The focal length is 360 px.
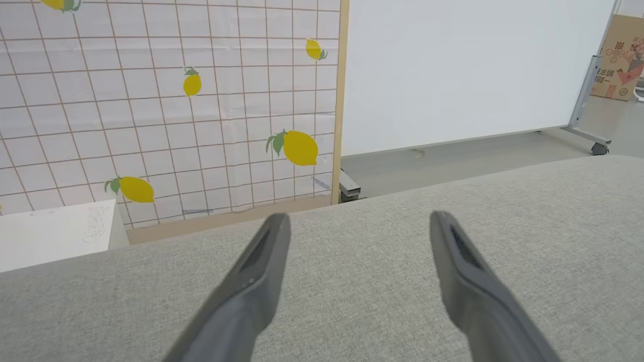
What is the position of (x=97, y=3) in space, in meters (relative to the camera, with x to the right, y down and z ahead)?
(-0.343, -0.273, 0.565)

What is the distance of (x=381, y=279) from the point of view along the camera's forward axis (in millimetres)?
223

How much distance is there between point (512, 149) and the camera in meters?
1.352

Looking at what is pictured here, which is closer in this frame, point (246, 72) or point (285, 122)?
point (246, 72)

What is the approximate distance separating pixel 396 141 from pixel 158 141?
0.696 m

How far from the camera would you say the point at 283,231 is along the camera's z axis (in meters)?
0.103

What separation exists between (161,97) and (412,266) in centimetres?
58.8

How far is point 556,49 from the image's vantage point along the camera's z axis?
1203mm

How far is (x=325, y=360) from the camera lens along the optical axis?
17.1cm

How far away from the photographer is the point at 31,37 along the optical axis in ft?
1.811

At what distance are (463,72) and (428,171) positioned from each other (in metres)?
0.330

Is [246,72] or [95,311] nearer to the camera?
[95,311]

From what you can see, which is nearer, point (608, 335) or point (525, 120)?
point (608, 335)

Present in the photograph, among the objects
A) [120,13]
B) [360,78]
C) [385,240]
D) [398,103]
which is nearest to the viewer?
[385,240]

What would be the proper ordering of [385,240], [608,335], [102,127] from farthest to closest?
[102,127]
[385,240]
[608,335]

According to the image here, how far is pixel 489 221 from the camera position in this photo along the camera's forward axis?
0.287m

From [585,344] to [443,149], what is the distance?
47.97 inches

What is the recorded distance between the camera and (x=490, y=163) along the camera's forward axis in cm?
124.4

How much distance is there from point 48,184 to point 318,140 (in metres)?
0.519

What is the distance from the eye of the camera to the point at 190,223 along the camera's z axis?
0.789 meters

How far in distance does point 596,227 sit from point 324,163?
61.8 cm

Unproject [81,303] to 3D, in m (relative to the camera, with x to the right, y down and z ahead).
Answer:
(-0.141, 0.072, 0.209)

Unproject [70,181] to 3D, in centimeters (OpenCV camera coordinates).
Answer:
(-45.7, 0.1, 66.3)
